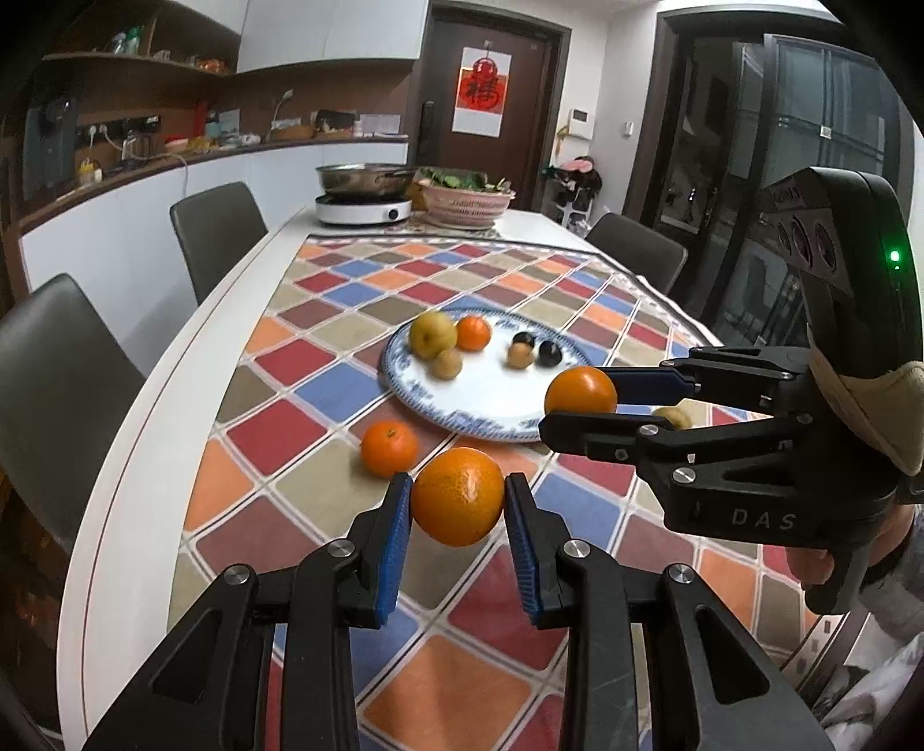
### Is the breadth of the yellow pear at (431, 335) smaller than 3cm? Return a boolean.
False

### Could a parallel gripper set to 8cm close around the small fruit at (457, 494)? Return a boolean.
True

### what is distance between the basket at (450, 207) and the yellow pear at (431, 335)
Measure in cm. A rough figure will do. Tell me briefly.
Just about 57cm.

